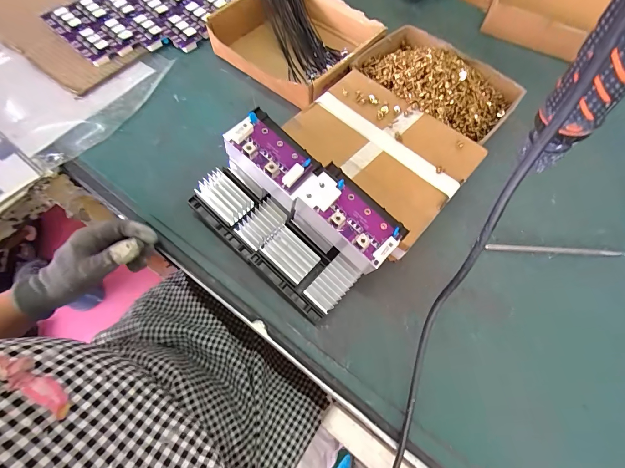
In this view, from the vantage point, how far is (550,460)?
0.979ft

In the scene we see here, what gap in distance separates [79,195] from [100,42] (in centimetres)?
24.4

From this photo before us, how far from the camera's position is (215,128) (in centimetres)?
45.6

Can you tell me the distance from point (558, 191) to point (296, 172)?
14.36 inches

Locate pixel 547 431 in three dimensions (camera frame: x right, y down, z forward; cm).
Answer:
(23.3, 19.6, 30.9)

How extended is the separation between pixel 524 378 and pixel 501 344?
1.48 inches

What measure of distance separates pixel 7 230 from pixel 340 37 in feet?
1.86

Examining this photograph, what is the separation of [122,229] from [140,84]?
263mm

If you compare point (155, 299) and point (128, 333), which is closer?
point (128, 333)

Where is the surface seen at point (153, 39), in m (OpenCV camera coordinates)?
(-0.255, -0.312, 0.500)

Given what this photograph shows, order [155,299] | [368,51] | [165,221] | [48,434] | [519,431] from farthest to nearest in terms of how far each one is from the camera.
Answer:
[155,299] → [368,51] → [165,221] → [519,431] → [48,434]

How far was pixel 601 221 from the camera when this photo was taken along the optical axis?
1.329ft

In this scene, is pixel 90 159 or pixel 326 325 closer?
pixel 326 325

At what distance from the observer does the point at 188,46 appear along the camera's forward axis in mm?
504

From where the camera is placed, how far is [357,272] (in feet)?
1.10

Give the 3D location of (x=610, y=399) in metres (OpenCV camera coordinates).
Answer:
(0.300, 0.166, 0.314)

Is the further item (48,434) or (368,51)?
(368,51)

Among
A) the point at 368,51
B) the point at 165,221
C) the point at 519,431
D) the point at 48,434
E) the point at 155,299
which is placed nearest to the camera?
the point at 48,434

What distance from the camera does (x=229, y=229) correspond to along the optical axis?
1.200 ft

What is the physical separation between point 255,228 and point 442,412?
274mm

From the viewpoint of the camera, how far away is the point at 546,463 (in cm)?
29.7

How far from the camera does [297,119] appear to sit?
39.4 cm

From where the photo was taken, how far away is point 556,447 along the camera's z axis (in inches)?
11.90
